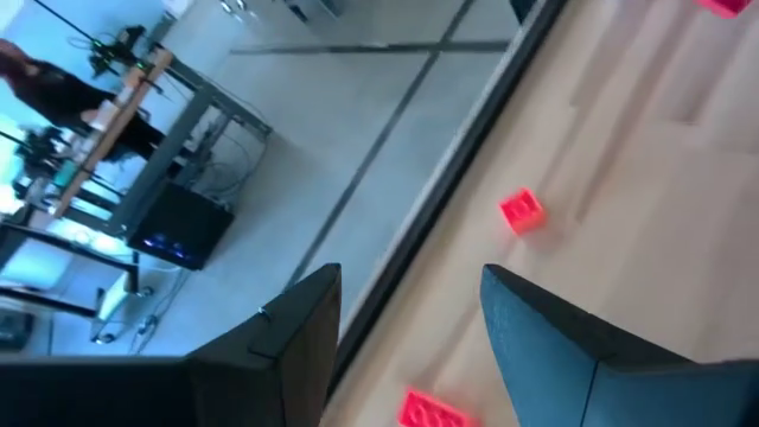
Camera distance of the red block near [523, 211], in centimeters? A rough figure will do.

The estimated depth of the red block near [523, 211] from the camera is 35 cm.

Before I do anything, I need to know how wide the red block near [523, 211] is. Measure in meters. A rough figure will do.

The red block near [523, 211] is approximately 0.03 m in width.

